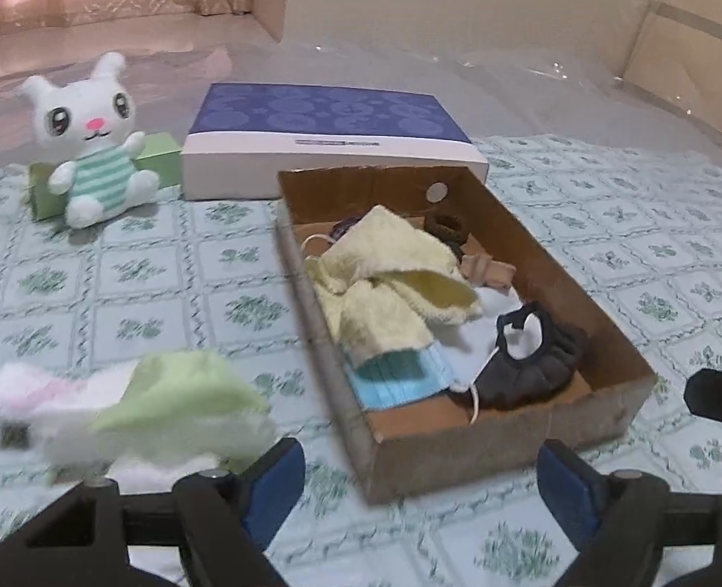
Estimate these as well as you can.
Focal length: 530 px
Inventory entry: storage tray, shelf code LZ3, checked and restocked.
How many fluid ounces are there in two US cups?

There are 16 US fluid ounces in two US cups.

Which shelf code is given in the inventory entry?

The shelf code is LZ3.

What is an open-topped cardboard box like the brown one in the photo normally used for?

It is normally used for storing or carrying things.

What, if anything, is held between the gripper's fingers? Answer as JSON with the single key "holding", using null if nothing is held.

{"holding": null}

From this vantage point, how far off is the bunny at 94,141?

19.3 inches

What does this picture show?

An open brown box of cloths and other small soft items sits on a green-and-white patterned cover, with a white plush bunny and a blue-and-white box behind it and a loose pile of cloths to the left.

